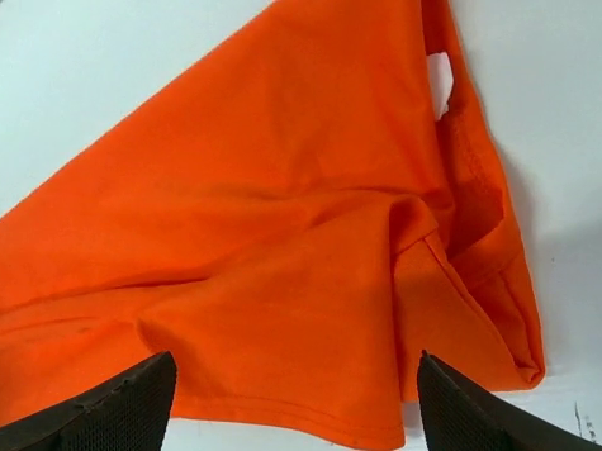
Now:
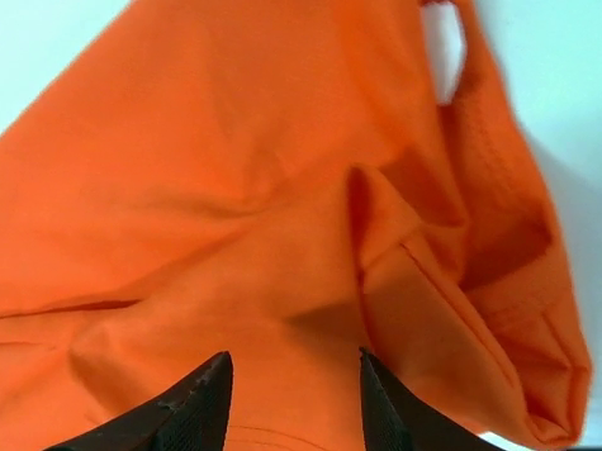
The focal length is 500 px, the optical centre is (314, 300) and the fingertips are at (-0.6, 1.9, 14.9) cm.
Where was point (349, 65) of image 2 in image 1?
[374, 92]
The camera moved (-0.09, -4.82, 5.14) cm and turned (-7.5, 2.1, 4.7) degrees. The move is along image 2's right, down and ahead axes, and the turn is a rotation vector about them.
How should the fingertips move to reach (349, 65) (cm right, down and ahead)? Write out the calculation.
In image 1: (374, 92)
Lens distortion: small
With the camera's turn undone = (374, 92) rotated by (7.5, -2.1, -4.7) degrees = (338, 7)
Disparity in y = 7 - 65 = -58 px
Pixels from centre = 7 - 300 = -293 px
Depth = (focal length × move down - pixels from centre × move ahead) / disparity = (500 × (-4.82) - (-293) × 5.14) / (-58) = (-2410 - (-1506.02)) / (-58) = -903.98 / (-58) = 15.6 cm
Right of the camera = (x - centre x) × depth / focal length = (349 - 314) × 15.6 / 500 = 1.1 cm
Down from the camera = (y - centre y) × depth / focal length = (65 - 300) × 15.6 / 500 = -7.3 cm
Offset = (right, down, depth) - fingertips = (1.1, -7.3, 15.6) - (-0.6, 1.9, 14.9) = (1.7, -9.2, 0.7) cm
Between the fingers? no
